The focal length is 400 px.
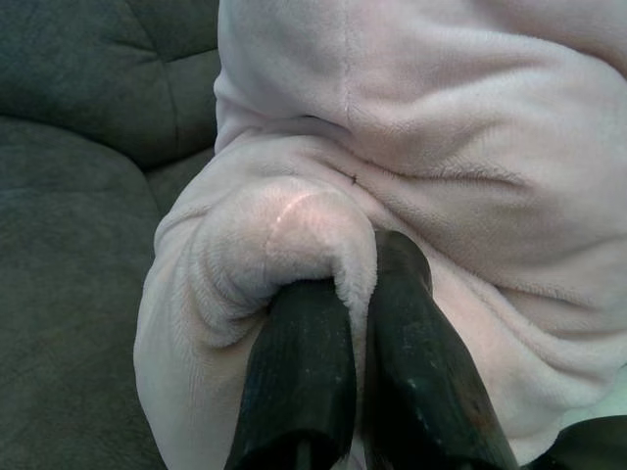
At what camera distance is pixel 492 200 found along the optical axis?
0.087 m

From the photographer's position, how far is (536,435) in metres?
0.114

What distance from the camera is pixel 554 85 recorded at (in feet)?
0.283

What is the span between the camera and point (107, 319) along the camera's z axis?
33.8cm

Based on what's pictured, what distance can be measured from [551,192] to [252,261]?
0.212ft

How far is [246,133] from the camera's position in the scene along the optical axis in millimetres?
143

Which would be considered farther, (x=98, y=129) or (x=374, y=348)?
(x=98, y=129)

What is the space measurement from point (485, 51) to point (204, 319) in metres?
0.082

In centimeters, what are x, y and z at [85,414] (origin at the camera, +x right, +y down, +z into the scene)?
(-16.1, 13.0, 27.7)

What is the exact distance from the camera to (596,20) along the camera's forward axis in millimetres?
85

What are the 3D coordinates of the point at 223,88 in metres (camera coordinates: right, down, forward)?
(-0.032, -0.049, 0.137)

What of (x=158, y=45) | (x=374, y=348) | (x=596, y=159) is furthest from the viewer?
(x=158, y=45)

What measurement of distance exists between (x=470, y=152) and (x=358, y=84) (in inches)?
1.14

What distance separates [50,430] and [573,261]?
0.317 m

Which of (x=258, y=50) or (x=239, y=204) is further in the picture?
(x=258, y=50)

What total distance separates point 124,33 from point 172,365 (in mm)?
492

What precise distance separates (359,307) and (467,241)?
45mm

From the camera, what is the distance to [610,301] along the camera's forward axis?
0.100 metres

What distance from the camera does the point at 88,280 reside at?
1.172ft

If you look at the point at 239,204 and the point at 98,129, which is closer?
the point at 239,204

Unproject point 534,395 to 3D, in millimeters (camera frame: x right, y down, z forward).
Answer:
(58, 44, 105)

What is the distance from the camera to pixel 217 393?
0.285 feet

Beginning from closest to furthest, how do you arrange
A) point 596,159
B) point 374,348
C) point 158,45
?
point 374,348
point 596,159
point 158,45
